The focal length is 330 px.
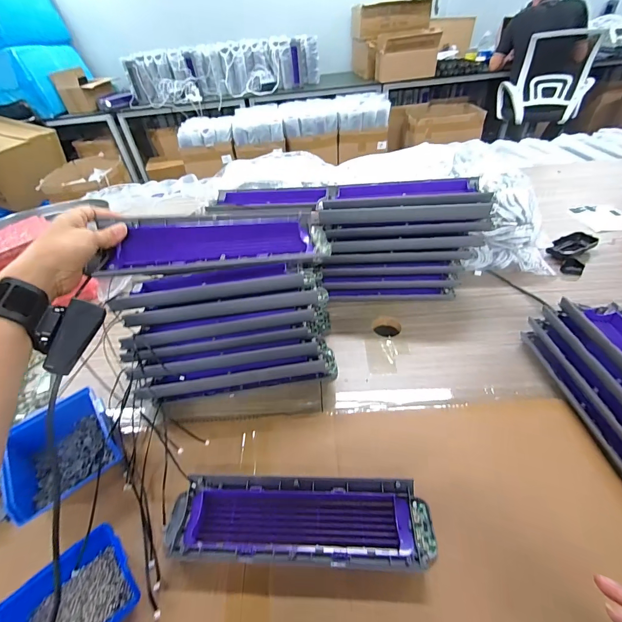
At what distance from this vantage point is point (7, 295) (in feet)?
0.864

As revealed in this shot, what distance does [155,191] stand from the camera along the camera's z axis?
4.915 feet

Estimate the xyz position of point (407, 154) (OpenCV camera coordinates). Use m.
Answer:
(0.234, -0.380, 0.804)

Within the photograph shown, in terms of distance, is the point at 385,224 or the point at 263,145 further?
the point at 263,145

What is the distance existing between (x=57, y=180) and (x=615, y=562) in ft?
9.618

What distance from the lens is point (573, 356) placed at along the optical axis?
0.463 metres

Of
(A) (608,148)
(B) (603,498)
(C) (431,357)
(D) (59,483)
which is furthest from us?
(A) (608,148)

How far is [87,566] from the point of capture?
35.3cm

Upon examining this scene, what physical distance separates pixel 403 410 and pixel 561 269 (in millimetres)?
525

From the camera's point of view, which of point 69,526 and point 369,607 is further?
point 69,526

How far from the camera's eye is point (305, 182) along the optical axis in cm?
88.8

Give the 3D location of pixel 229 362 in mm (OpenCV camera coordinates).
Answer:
(-116, 73, 467)

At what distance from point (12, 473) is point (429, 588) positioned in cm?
48.7

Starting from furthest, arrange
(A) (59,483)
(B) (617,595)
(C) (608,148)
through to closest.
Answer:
(C) (608,148)
(A) (59,483)
(B) (617,595)

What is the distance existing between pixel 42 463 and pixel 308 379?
0.377 metres

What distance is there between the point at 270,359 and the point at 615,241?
2.919ft

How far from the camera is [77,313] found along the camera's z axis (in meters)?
0.307

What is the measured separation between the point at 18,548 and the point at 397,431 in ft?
1.573

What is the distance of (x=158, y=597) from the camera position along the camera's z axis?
34.2 cm

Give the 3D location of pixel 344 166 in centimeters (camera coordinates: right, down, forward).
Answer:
(8.9, -38.7, 88.2)

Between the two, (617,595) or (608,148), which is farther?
(608,148)

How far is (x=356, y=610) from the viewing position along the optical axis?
339 millimetres

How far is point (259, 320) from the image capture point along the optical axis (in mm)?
488
